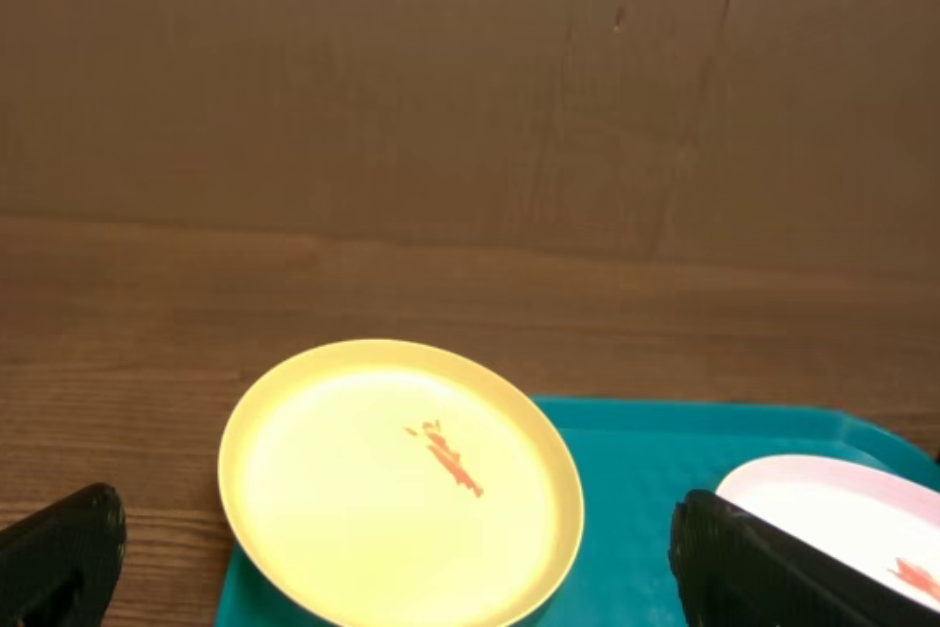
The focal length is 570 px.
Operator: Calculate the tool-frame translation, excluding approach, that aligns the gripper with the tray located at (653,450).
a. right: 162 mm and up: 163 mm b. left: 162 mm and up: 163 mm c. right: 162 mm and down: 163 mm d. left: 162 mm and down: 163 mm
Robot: c
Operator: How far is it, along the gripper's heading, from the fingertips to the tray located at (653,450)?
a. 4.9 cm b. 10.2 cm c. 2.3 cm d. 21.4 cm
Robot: d
